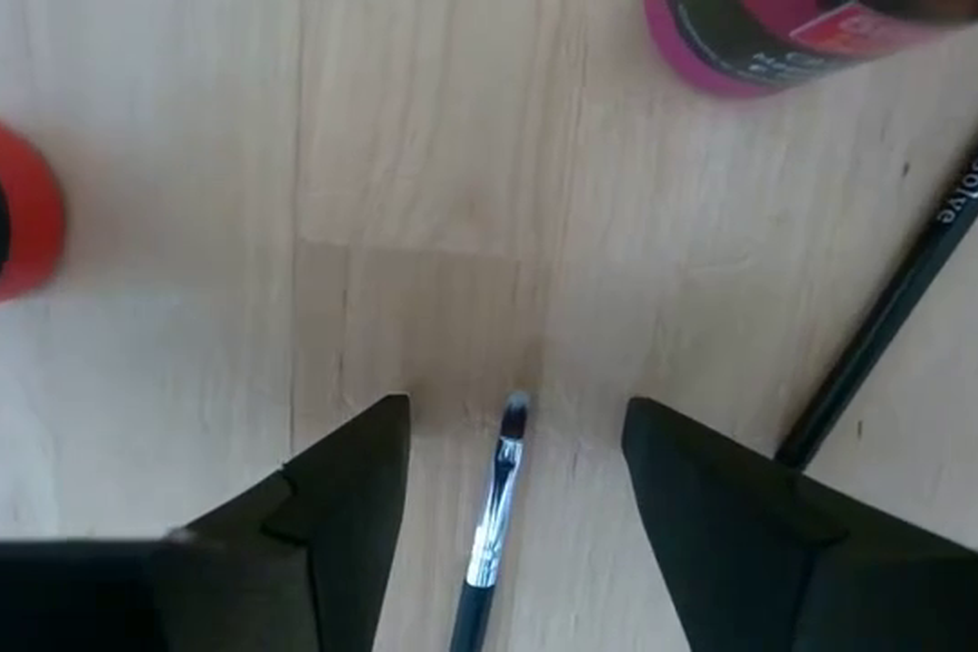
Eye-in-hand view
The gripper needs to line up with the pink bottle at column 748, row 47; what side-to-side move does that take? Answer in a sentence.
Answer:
I need to move sideways to line up with the pink bottle at column 748, row 47, and the move is 2.6 centimeters to the right.
